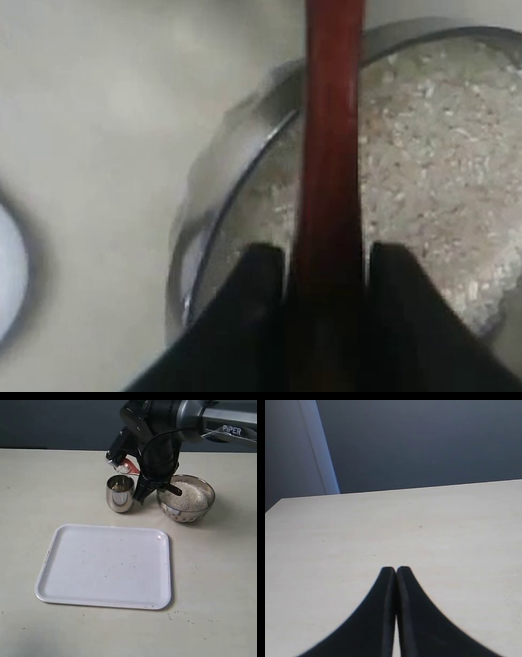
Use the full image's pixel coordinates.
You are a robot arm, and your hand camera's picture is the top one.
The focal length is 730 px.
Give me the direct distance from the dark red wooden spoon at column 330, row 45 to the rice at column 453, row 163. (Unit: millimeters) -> 132 mm
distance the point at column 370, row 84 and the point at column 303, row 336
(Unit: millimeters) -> 106 mm
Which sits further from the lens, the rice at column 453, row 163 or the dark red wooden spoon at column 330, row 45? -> the rice
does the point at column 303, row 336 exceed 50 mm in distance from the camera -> yep
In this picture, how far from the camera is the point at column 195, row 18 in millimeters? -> 208 mm
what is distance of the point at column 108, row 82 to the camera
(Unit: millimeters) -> 205 mm
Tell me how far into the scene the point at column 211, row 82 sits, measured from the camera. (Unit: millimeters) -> 217 mm
